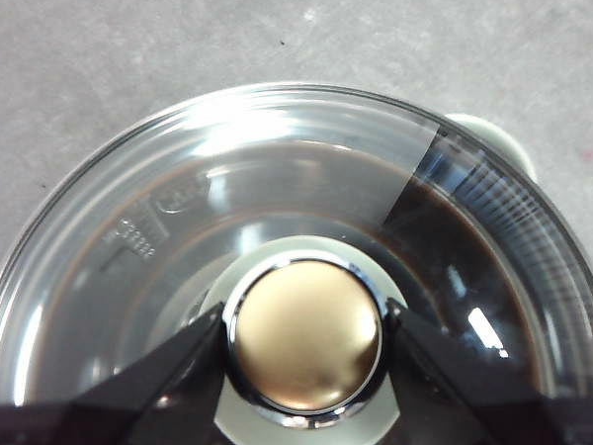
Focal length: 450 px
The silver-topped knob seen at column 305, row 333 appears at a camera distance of 11 cm.
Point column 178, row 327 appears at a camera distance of 20 cm.
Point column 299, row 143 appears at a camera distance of 20 cm.
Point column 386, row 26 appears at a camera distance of 41 cm.
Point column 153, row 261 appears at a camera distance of 20 cm.
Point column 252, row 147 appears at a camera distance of 20 cm.
